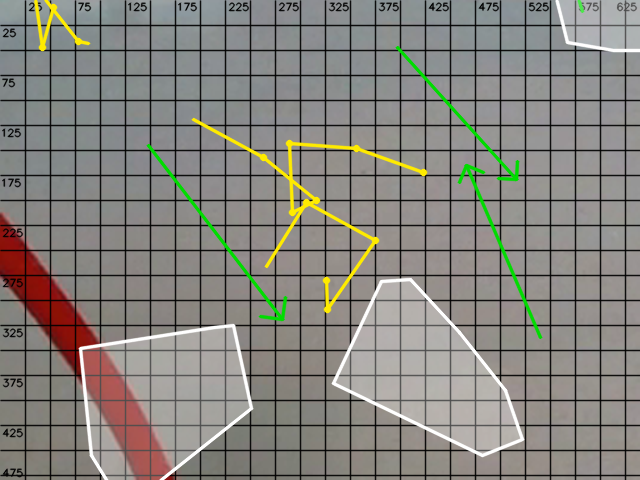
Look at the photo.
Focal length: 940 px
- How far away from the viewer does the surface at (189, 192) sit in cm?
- around 10.5 centimeters
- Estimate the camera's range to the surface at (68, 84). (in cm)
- around 10.6 centimeters
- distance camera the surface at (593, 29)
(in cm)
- around 11.0 centimeters
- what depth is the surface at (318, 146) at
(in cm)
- around 10.6 centimeters
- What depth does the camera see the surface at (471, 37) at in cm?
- around 10.9 centimeters
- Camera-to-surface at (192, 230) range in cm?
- around 10.4 centimeters
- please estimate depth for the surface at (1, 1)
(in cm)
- around 10.7 centimeters
